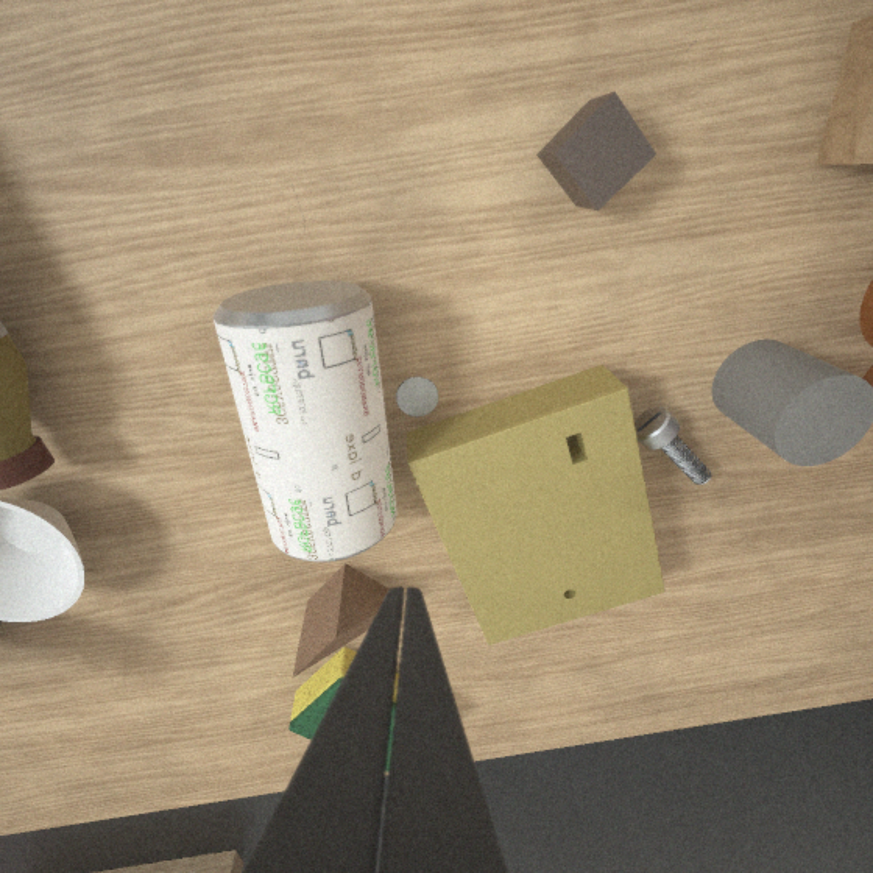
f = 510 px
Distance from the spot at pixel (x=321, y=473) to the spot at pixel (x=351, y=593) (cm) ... 12 centimeters
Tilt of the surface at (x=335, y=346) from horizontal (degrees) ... 35 degrees
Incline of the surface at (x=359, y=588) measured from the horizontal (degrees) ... 90 degrees
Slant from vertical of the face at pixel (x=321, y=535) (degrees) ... 89 degrees
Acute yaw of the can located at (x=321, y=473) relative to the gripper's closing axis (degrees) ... 87 degrees
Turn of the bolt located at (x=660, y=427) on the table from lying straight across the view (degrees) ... 44 degrees
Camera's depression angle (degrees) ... 62 degrees
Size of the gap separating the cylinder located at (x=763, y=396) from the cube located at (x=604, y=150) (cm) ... 12 centimeters
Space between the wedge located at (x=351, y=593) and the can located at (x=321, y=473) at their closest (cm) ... 5 centimeters
